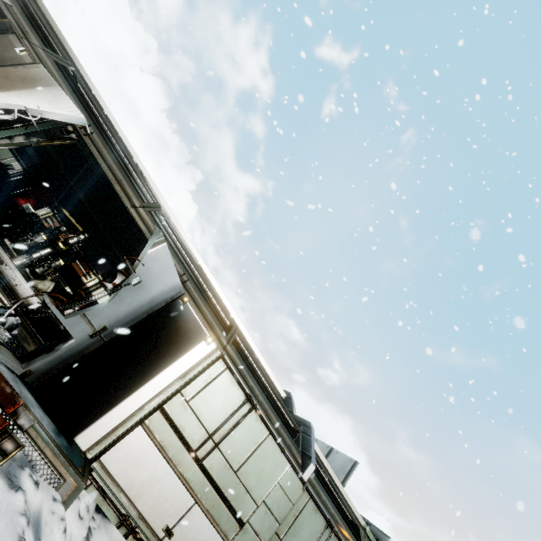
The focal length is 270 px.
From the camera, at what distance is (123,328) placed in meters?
4.84

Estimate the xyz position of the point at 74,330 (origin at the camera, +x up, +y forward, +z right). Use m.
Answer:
(-0.93, 4.22, -3.05)

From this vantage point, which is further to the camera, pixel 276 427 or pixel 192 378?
pixel 276 427

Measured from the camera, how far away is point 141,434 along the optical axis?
15.4 ft

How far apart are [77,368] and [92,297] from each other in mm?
1346

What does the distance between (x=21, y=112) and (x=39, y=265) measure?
276 inches

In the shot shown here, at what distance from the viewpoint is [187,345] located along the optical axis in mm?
5457

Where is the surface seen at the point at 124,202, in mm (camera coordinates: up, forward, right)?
(1348, 5359, -2889)

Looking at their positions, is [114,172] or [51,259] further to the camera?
[51,259]

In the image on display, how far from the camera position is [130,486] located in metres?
4.50

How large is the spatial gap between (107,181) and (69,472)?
934 centimetres

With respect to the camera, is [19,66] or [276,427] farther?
[276,427]

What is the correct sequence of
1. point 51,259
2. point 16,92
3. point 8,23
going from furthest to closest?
point 51,259, point 8,23, point 16,92

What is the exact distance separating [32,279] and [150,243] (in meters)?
9.10

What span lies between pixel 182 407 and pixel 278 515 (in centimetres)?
320

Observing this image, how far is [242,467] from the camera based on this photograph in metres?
5.45

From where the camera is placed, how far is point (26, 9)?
6.52 m

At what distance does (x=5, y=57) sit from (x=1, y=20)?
1.90ft

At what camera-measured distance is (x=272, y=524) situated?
557 centimetres

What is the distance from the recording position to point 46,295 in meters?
3.91

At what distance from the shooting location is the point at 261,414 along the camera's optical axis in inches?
230

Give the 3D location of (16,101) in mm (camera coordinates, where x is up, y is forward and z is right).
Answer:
(2633, 4223, -3965)

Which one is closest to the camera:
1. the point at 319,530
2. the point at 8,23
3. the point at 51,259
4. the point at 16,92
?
the point at 16,92
